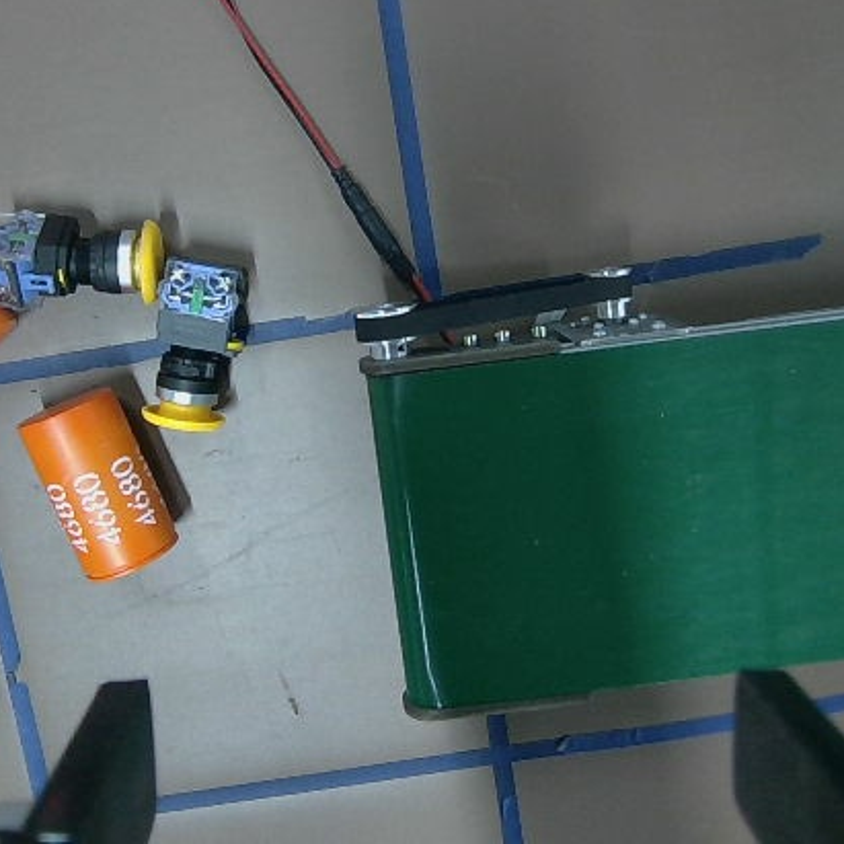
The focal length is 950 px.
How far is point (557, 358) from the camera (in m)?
0.39
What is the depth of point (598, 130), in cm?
44.3
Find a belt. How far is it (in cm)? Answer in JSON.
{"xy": [686, 497], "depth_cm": 39.9}
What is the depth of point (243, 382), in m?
0.47
